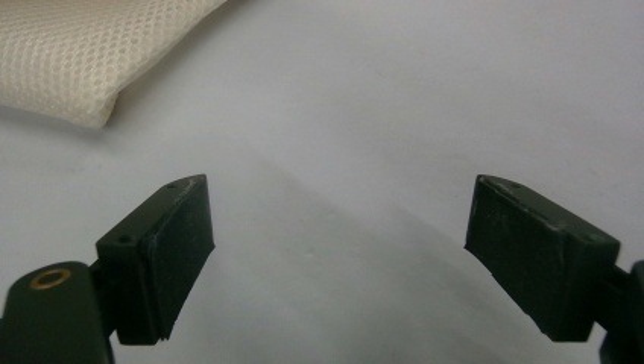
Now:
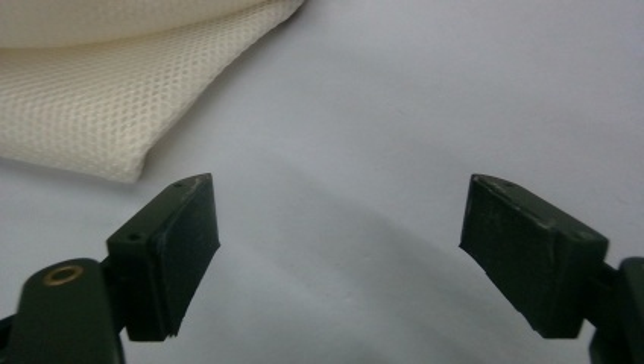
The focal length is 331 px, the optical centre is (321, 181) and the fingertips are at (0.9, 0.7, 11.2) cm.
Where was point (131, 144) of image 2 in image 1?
[95, 86]
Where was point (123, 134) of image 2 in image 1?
[88, 74]
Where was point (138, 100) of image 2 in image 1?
[106, 42]
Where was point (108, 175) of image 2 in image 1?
[71, 117]
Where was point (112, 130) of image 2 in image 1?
[76, 70]
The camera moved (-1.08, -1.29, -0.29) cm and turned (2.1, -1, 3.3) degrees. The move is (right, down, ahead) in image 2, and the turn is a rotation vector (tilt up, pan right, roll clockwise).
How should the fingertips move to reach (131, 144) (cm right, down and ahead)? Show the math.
Match in image 1: (95, 86)
Lens distortion: small
Without the rotation = (95, 86) rotated by (-2.1, 1, -3.3) degrees = (101, 113)
Shift in y = 113 - 144 = -31 px
Pixels from centre = 113 - 181 = -68 px
Depth = (focal length * move down - pixels from centre * move ahead) / shift = (331 * (-1.29) - (-68) * (-0.29)) / (-31) = (-426.99 - 19.72) / (-31) = -446.71 / (-31) = 14.4 cm
Right of the camera = (x - centre x) * depth / focal length = (131 - 321) * 14.4 / 331 = -8.3 cm
Down from the camera = (y - centre y) * depth / focal length = (144 - 181) * 14.4 / 331 = -1.6 cm
Offset = (right, down, depth) - fingertips = (-8.3, -1.6, 14.4) - (0.9, 0.7, 11.2) = (-9.2, -2.3, 3.2) cm
Would closing now pinch that exact spot? no
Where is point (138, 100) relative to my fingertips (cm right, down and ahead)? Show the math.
Match in image 1: (106, 42)
Lens distortion: small
Without the rotation = (106, 42) rotated by (-2.1, 1, -3.3) degrees = (110, 70)
Shift in y = 70 - 100 = -30 px
Pixels from centre = 70 - 181 = -111 px
Depth = (focal length * move down - pixels from centre * move ahead) / shift = (331 * (-1.29) - (-111) * (-0.29)) / (-30) = (-426.99 - 32.19) / (-30) = -459.18 / (-30) = 15.3 cm
Right of the camera = (x - centre x) * depth / focal length = (138 - 321) * 15.3 / 331 = -8.5 cm
Down from the camera = (y - centre y) * depth / focal length = (100 - 181) * 15.3 / 331 = -3.7 cm
Offset = (right, down, depth) - fingertips = (-8.5, -3.7, 15.3) - (0.9, 0.7, 11.2) = (-9.4, -4.4, 4.1) cm
Would closing now pinch that exact spot? no
